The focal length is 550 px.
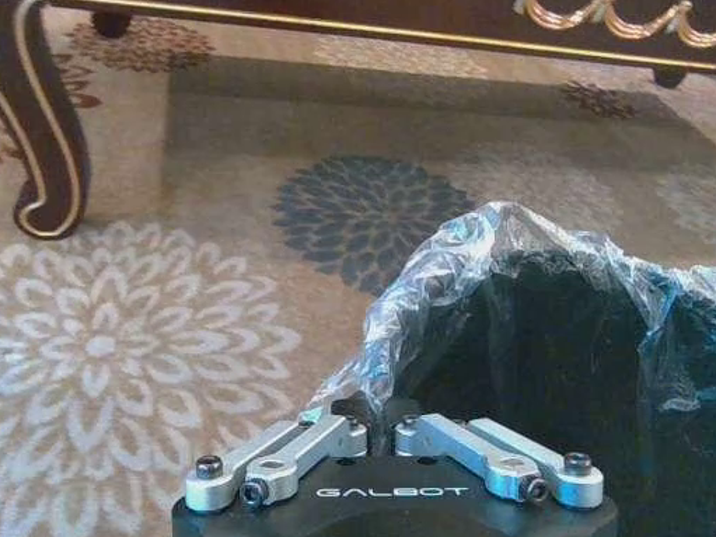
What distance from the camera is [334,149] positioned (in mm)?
1041

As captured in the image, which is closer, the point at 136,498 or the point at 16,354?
the point at 136,498

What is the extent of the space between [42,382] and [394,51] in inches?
47.57

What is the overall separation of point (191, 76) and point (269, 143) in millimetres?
291

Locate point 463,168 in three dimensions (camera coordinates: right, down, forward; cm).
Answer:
(20.2, -19.1, 107.4)

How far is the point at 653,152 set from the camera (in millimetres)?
1296

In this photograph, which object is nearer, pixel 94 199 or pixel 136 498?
pixel 136 498

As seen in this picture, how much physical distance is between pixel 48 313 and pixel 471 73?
1.18 meters

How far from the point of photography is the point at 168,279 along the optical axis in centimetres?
72.0

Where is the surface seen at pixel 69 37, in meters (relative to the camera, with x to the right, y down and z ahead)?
(-0.624, -0.500, 1.184)

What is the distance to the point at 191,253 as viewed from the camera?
2.508 feet

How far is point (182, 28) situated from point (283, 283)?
0.89 metres

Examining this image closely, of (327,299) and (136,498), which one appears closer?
(136,498)

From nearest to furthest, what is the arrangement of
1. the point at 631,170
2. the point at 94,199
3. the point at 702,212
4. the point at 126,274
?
the point at 126,274, the point at 94,199, the point at 702,212, the point at 631,170

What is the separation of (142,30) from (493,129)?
840 mm

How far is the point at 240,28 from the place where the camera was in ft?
4.56

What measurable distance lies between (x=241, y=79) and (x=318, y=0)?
24.84 inches

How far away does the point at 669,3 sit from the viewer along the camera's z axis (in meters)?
0.69

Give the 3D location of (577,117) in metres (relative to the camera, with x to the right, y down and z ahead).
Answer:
(0.539, -0.371, 1.370)

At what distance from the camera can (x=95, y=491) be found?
50.5 centimetres

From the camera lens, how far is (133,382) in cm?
59.9

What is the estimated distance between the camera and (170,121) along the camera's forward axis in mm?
1009

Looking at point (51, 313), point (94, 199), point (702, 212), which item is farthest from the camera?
point (702, 212)
